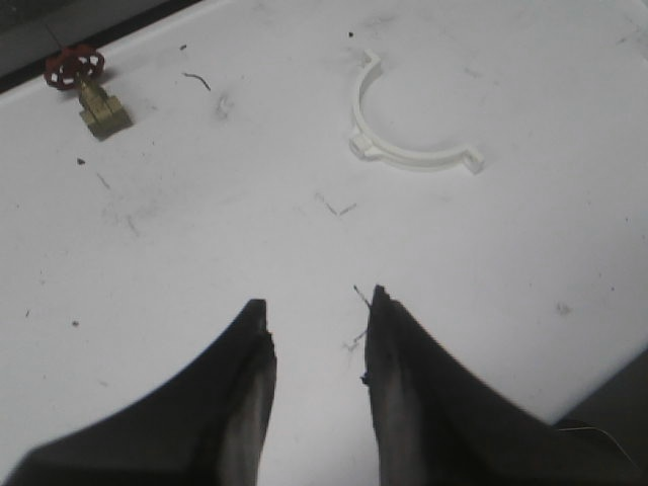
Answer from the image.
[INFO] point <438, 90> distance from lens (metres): 0.444
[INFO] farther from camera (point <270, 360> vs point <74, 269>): point <74, 269>
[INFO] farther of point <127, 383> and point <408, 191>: point <408, 191>
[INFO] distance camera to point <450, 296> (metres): 0.363
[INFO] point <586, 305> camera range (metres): 0.356
